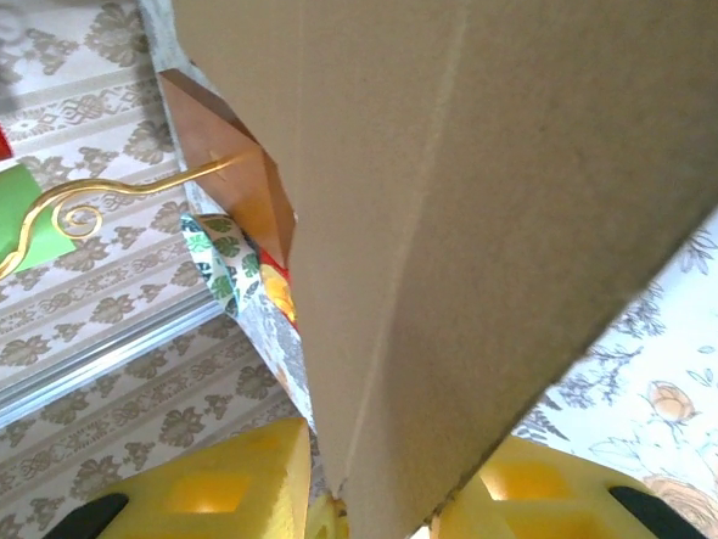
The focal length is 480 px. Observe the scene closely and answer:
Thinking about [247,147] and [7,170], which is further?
[7,170]

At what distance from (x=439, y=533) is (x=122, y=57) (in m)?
0.585

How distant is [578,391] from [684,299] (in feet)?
0.250

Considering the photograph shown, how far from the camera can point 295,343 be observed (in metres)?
0.568

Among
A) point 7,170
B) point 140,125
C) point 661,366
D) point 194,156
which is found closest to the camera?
point 661,366

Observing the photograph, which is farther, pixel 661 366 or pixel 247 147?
pixel 247 147

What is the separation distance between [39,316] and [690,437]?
78.4 centimetres

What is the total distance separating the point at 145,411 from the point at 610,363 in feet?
2.501

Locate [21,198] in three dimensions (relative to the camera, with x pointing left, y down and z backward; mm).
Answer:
(269, -56, -374)

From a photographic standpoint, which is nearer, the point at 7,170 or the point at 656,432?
the point at 656,432

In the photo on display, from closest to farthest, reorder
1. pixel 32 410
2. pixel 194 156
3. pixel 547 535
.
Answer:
pixel 547 535, pixel 194 156, pixel 32 410

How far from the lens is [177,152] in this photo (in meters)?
0.624

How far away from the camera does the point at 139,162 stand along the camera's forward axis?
619mm

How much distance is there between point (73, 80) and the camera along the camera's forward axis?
502 mm

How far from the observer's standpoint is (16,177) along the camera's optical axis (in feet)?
1.254

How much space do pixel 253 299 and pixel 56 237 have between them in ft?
0.898

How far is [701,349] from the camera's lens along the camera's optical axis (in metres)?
0.159

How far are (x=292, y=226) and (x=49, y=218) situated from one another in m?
0.194

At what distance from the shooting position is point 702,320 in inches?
6.06

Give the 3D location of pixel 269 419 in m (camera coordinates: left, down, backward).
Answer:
(0.148, 0.247, -0.789)

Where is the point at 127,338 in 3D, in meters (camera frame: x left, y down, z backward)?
(0.397, 0.119, -0.812)

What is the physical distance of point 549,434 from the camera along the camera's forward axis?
248 millimetres

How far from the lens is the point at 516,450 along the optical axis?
0.075m
